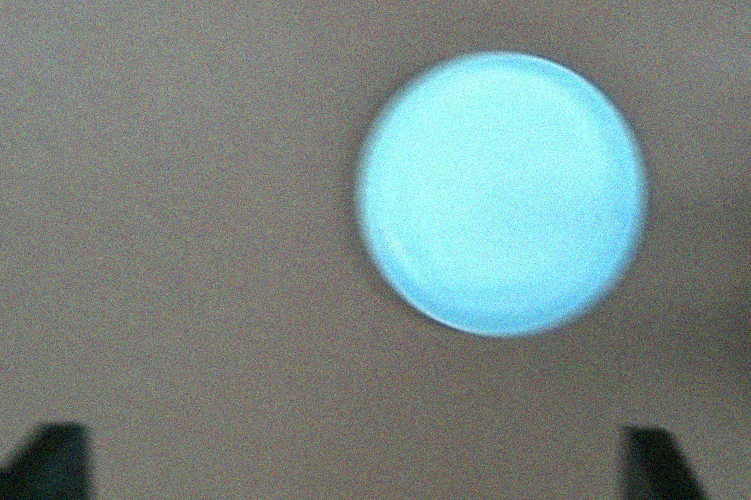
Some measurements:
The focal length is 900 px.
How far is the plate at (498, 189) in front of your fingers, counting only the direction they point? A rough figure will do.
approx. 443 millimeters

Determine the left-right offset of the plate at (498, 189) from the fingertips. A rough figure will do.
right 68 millimeters

